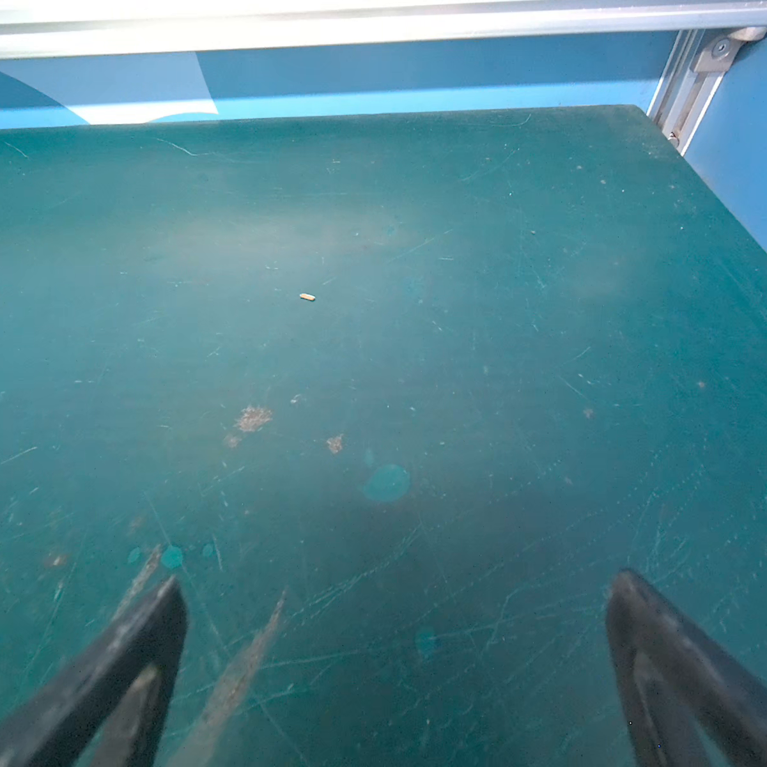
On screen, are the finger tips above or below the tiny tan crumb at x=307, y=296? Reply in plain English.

In the photo, the finger tips are below the tiny tan crumb at x=307, y=296.

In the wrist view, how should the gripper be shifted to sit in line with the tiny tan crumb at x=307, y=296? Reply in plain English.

Slide 4.2 centimetres left and 0.4 centimetres up.

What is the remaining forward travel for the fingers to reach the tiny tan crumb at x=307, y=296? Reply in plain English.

Approximately 17.3 centimetres.

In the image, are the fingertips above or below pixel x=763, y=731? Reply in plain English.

The fingertips appear above pixel x=763, y=731 in the image.

